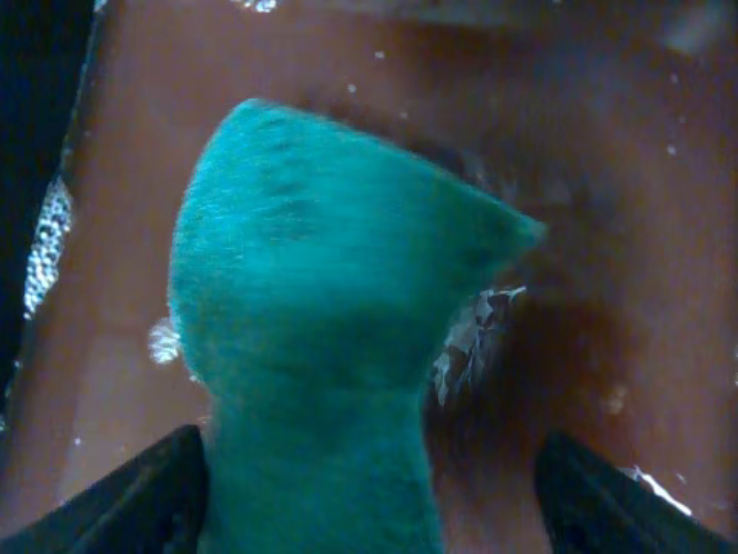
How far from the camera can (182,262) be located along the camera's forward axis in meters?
0.111

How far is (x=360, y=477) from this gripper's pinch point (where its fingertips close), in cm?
0.9

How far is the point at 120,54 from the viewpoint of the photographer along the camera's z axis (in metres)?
0.133

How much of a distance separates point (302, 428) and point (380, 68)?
0.091m

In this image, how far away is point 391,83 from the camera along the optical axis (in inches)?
5.07

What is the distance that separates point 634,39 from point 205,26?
111mm

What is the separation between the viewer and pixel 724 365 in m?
0.113

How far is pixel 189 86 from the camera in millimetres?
131

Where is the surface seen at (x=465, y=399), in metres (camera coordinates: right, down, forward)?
(0.023, 0.029, 0.118)

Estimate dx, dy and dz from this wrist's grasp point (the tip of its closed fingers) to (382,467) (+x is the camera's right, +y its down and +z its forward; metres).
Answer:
(0.003, 0.005, 0.007)

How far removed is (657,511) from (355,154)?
82 millimetres

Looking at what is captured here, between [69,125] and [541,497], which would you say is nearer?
[541,497]

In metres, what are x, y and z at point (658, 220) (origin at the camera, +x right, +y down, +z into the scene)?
(0.069, -0.013, 0.118)

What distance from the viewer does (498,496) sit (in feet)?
0.377

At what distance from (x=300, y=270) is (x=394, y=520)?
0.178ft

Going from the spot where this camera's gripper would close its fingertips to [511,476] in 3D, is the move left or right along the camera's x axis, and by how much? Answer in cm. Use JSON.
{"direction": "right", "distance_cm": 3.3}

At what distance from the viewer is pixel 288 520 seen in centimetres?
9.9

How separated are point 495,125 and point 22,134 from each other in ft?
0.372

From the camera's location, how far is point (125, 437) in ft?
0.401

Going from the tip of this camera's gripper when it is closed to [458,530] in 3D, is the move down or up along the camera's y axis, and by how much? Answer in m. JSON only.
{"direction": "down", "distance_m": 0.025}

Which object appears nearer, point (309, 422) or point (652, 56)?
point (309, 422)

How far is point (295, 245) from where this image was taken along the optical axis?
0.105 meters

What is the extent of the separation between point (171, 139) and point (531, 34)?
9.7 centimetres

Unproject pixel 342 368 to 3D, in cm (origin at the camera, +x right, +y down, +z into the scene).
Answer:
(-0.6, 1.9, 10.2)
